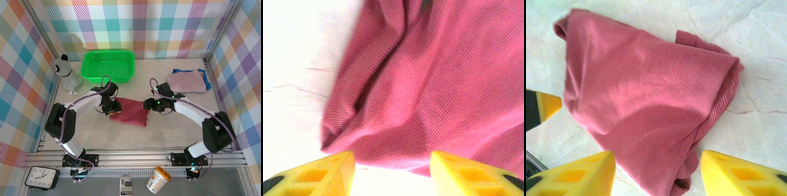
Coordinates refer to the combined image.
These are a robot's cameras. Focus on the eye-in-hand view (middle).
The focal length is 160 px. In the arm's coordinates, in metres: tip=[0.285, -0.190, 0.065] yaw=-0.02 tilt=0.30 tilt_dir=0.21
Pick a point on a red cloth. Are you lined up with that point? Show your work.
Red cloth: pixel (434, 81)
Going straight down, the gripper lands at: (380, 131)
Gap right in the picture ≈ 0.040 m
Gap up in the picture ≈ 0.035 m
Picture right, in the arm's axes = (cos(yaw), sin(yaw)) = (cos(-0.02), sin(-0.02)) = (1.000, -0.020)
Picture up, in the arm's axes = (-sin(yaw), cos(yaw)) = (0.020, 1.000)
Move = gap right × picture right + gap up × picture up = 0.040 × (1.000, -0.020) + 0.035 × (0.020, 1.000) = (0.041, 0.034) m
Target = tip + move = (0.285, -0.190) + (0.041, 0.034) = (0.326, -0.156) m
Distance to move = √(0.041² + 0.034²) = 0.053 m
Lined up (within 0.02 m)? 0.053 ≥ 0.02, so no
